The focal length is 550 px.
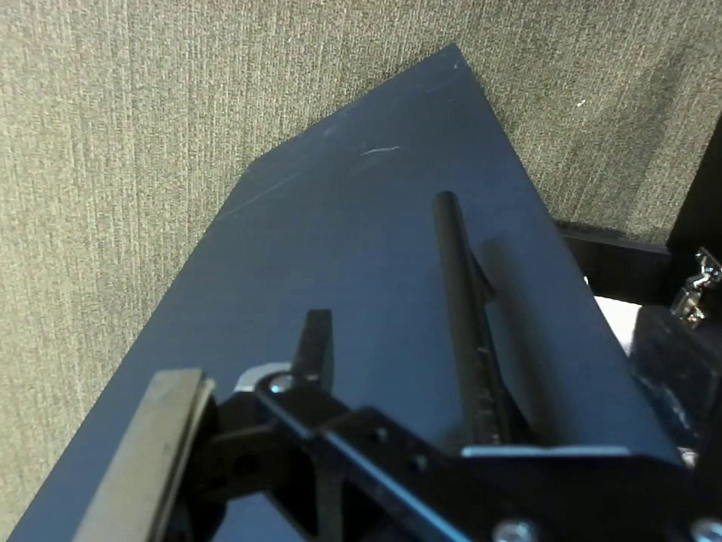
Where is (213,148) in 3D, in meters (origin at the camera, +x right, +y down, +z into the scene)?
(-0.223, -0.186, 0.850)

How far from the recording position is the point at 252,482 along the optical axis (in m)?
0.116

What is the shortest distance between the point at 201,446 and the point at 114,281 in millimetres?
977

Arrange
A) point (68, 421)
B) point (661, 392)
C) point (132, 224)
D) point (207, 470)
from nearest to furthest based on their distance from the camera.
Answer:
1. point (207, 470)
2. point (661, 392)
3. point (132, 224)
4. point (68, 421)

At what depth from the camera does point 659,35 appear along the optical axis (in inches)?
28.02

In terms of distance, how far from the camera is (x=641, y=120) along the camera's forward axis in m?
0.766

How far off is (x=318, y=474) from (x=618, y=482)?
0.050 metres

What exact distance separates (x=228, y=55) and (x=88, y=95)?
225mm

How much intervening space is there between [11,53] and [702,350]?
3.139 ft

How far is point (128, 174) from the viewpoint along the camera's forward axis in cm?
88.8

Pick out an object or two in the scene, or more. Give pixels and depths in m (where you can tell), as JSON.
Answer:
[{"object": "carpet", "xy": [56, 150], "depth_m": 0.882}, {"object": "handle", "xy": [459, 301]}, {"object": "door", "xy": [349, 234]}]

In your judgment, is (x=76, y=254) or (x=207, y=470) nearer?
(x=207, y=470)

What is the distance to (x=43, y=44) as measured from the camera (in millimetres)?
801

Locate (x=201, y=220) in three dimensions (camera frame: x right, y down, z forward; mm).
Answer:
(-259, -82, 916)

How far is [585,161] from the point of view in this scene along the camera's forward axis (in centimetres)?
80.1

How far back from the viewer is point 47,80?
2.717 ft

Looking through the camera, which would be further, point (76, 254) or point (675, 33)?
point (76, 254)

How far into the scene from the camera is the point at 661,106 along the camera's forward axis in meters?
0.754
